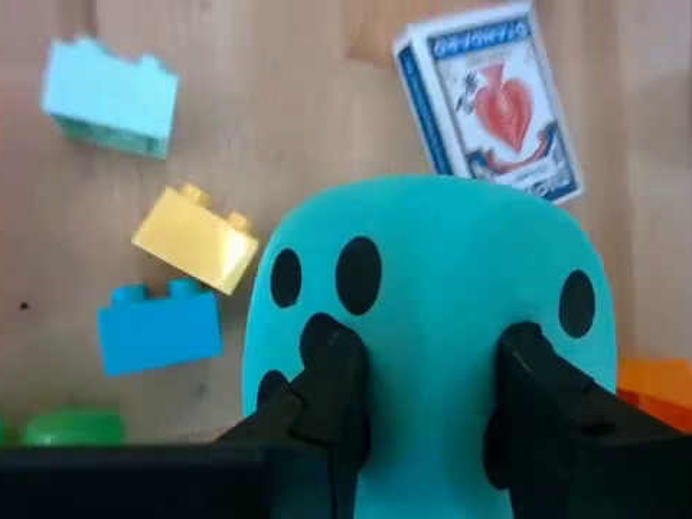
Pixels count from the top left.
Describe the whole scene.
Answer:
Looking down at a table, a black gripper is at a large, rounded teal object with black spots. To its left are pale aqua, yellow and blue toy bricks, with something green near the lower-left corner. A card box with a red heart design lies at the upper right, and part of an orange object shows at the right edge.
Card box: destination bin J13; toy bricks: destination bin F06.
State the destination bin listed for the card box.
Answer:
Bin J13
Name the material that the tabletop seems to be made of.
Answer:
Light-coloured wood
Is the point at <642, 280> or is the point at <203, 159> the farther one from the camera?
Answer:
the point at <642, 280>
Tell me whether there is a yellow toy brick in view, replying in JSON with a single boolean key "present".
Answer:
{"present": true}
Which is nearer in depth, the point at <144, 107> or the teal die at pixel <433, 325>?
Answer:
the teal die at pixel <433, 325>
